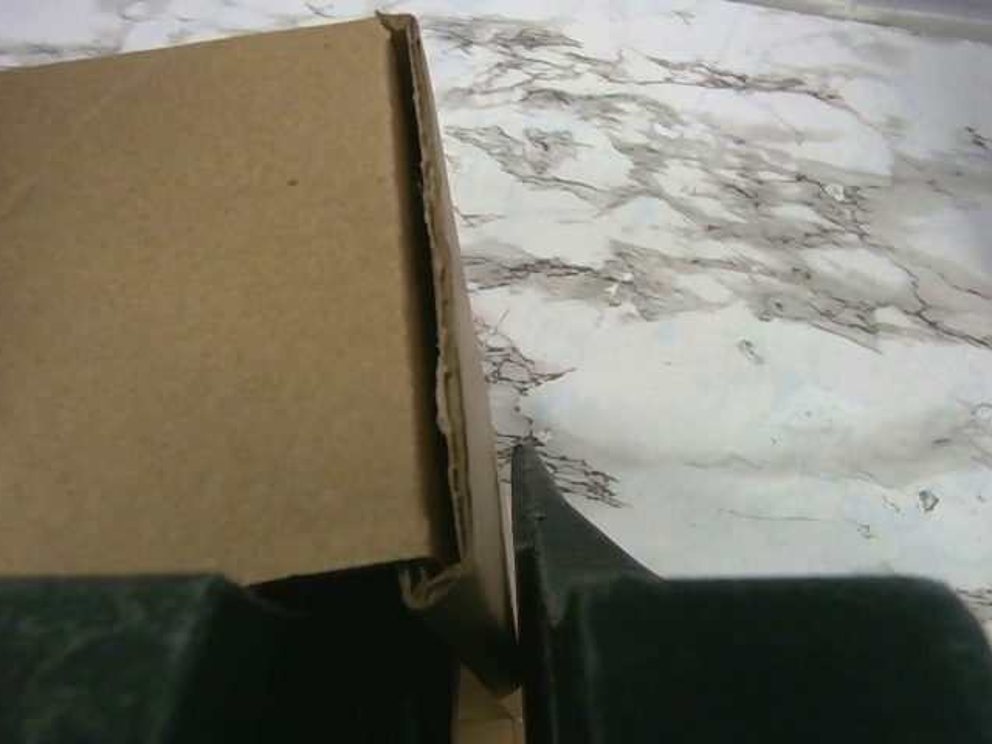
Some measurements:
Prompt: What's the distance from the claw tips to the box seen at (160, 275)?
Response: About 10.0 centimetres

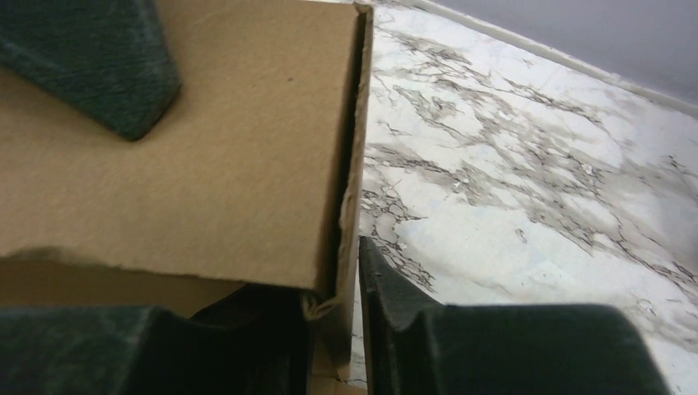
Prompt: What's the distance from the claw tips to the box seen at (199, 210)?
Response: About 10.0 centimetres

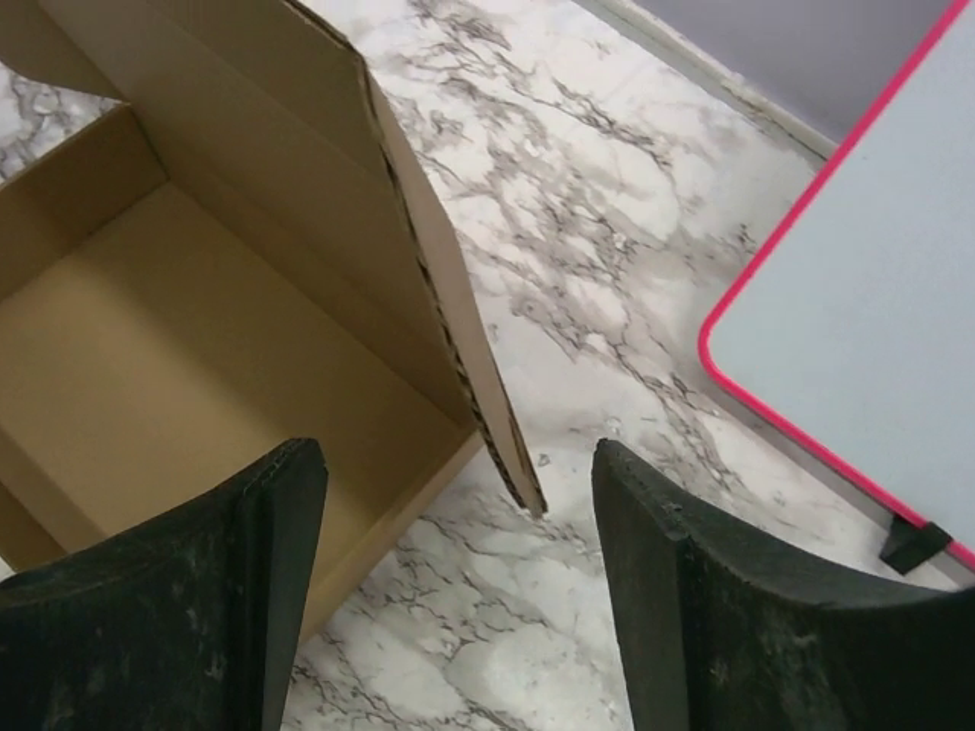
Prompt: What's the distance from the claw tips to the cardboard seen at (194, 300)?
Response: About 28.0 centimetres

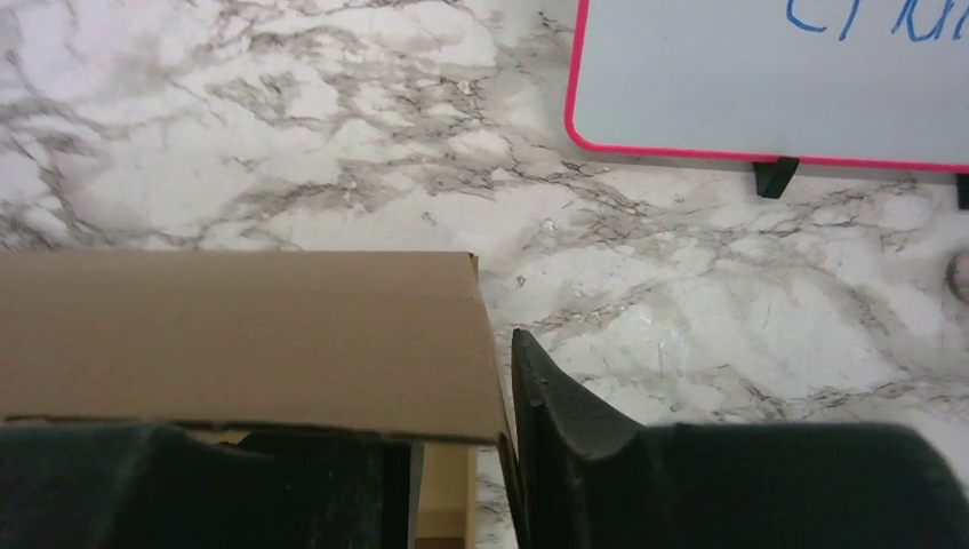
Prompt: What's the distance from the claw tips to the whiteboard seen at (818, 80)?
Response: About 29.5 centimetres

